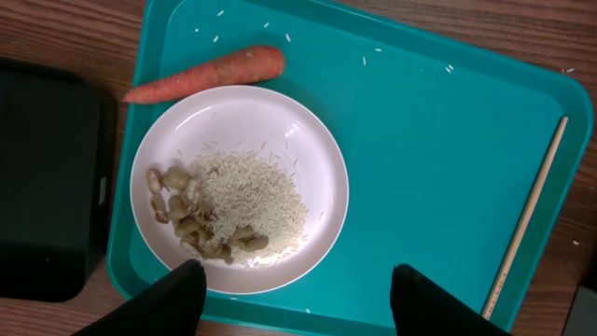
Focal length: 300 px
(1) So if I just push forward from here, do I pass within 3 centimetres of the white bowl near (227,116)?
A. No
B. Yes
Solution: A
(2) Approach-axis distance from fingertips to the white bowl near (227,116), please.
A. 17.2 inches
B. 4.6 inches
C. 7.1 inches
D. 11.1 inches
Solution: C
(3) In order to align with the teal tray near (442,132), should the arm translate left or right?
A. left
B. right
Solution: B
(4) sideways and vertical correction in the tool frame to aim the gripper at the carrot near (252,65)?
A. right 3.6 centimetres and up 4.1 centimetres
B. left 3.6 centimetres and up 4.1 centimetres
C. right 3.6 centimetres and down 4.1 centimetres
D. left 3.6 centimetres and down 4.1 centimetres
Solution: B
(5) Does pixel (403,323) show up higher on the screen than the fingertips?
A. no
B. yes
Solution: A
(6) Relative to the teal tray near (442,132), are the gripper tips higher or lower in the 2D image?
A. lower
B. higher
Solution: A
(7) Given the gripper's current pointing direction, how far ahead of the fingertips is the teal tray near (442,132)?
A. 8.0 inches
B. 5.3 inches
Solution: A
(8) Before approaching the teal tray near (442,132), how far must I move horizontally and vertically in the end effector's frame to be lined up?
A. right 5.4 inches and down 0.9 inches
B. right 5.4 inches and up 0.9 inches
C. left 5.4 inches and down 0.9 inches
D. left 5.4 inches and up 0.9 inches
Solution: A
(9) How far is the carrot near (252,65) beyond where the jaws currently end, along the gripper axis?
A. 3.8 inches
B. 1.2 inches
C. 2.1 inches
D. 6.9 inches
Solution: D
